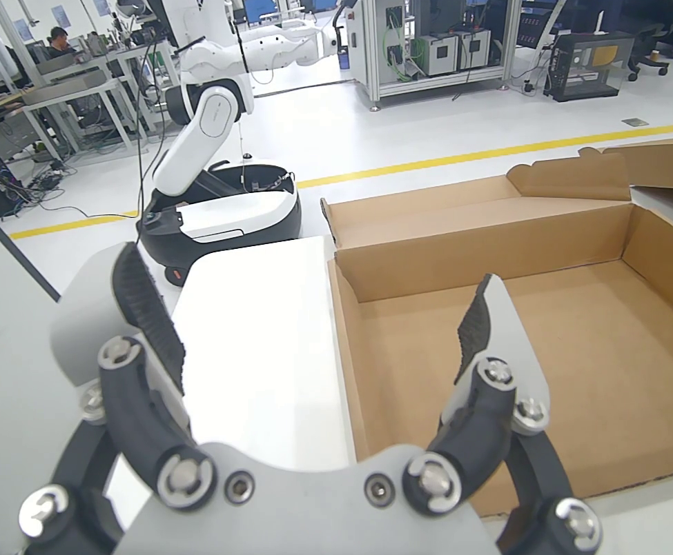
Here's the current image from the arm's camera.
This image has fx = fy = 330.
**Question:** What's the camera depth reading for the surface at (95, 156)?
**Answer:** 294.6 cm

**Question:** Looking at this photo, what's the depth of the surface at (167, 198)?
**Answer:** 141.6 cm

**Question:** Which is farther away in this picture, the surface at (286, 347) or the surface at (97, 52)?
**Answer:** the surface at (97, 52)

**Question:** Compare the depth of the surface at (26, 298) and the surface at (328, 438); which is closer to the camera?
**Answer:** the surface at (328, 438)

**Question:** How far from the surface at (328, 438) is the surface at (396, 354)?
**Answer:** 9.4 cm

